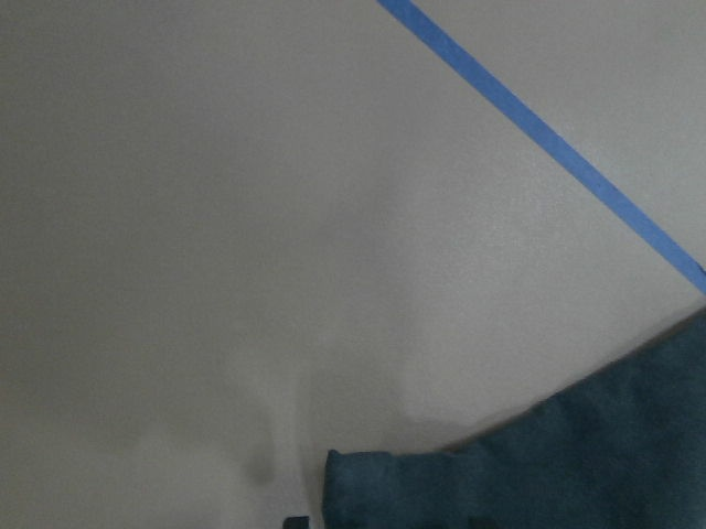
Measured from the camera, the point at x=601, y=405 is 21.1 centimetres away.
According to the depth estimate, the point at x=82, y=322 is 16.3 centimetres from the camera.
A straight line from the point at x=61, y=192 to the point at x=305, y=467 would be 12.2 centimetres long.
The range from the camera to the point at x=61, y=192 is 16.3 centimetres.
